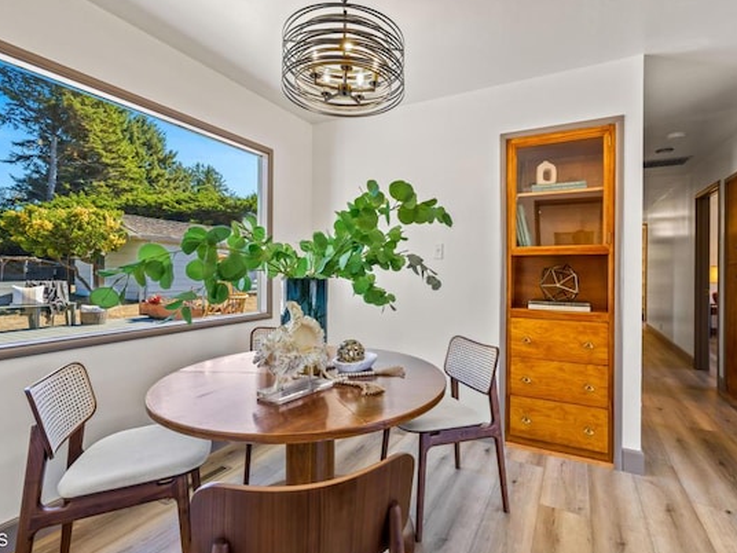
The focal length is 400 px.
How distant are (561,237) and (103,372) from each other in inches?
107

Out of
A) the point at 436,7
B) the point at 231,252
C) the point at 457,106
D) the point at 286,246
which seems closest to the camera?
the point at 231,252

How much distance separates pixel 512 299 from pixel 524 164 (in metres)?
0.90

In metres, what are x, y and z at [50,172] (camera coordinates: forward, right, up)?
(1.92, -1.46, 0.48)

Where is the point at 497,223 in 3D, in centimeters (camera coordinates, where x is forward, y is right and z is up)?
(265, 87, 36)

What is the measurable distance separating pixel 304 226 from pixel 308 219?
8 centimetres

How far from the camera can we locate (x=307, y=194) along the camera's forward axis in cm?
345

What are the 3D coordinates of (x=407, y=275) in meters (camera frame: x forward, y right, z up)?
(3.00, 0.30, 0.01)

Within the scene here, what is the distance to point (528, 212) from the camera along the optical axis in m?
2.62

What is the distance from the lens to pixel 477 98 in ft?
8.94

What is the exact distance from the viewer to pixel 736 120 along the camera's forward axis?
10.2 feet

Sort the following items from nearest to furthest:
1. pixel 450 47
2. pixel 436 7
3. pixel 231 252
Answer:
pixel 231 252, pixel 436 7, pixel 450 47

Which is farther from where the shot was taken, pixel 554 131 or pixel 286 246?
pixel 554 131

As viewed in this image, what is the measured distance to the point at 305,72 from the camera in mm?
1644

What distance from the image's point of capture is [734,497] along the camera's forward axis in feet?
6.32

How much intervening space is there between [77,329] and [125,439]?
0.74m

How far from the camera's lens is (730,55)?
85.1 inches

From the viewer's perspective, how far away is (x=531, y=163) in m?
2.59

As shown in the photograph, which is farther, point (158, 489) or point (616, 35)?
point (616, 35)

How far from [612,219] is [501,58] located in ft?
3.79

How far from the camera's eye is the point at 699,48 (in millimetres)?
2103

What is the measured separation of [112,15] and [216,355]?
6.30 ft

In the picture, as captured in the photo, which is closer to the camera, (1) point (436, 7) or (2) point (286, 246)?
(2) point (286, 246)
